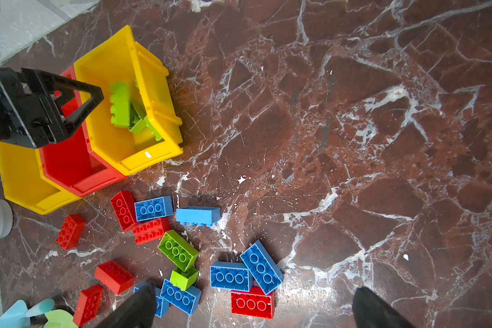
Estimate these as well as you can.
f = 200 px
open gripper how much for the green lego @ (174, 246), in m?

Roughly 0.042 metres.

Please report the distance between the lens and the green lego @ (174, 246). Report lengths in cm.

Estimated at 34.1 centimetres.

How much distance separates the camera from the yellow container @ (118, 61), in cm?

Estimated at 33.5 centimetres.

